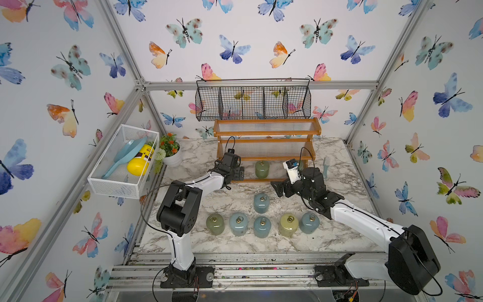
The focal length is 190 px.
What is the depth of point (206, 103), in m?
1.01
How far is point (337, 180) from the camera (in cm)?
105.3
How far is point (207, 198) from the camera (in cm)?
98.1
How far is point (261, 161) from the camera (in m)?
1.00
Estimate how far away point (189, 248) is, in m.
0.62
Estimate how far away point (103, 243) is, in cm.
71.8
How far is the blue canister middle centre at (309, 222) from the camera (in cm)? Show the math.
Edge pixels: (299, 222), (319, 222)
Physical size ≈ 8.6 cm
Size in the image = 319 - 299 = 20 px
Depth = focal length · physical size / size in the image = 190 · 8.6 / 20 = 81.7 cm
